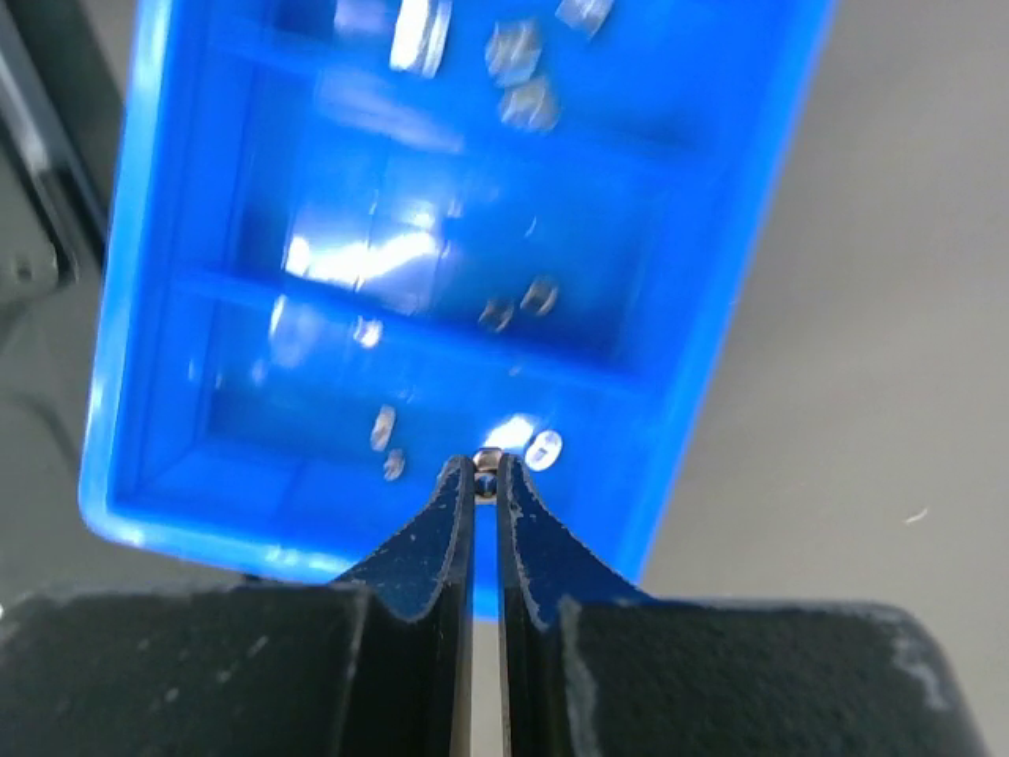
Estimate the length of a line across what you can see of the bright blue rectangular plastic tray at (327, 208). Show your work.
Real span ≈ 20.8 cm
Edge pixels: (106, 290), (738, 290)
Apparent span = 738 − 106 = 632 px
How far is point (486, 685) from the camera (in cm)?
11.6
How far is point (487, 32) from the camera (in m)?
0.256
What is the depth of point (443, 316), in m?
0.283
